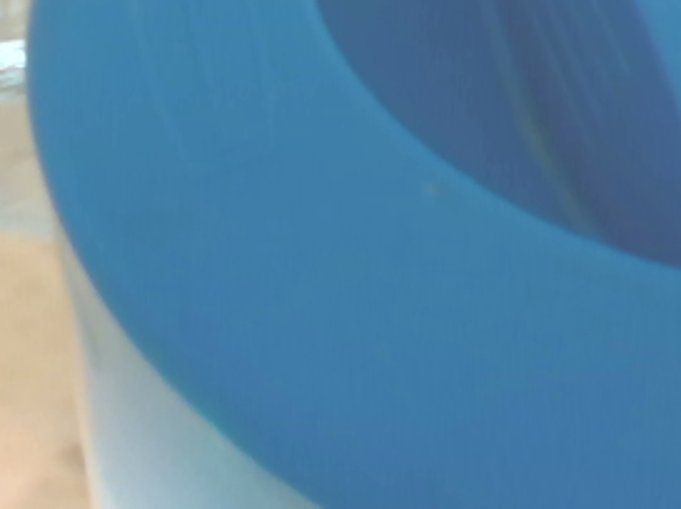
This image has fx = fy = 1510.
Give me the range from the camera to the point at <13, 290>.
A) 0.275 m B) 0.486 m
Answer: B)
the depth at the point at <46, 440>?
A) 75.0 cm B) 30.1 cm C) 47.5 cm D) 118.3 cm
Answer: C)
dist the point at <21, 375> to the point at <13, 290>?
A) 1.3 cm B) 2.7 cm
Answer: B)
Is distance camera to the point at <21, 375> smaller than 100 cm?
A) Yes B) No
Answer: A)
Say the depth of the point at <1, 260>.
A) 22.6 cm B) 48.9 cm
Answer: B)
